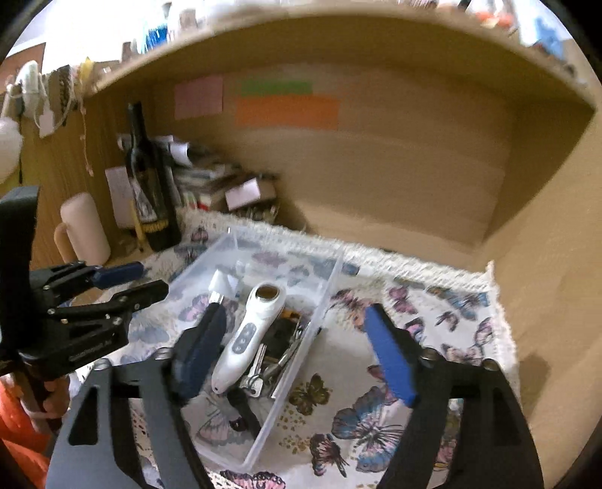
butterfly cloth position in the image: (432, 312)
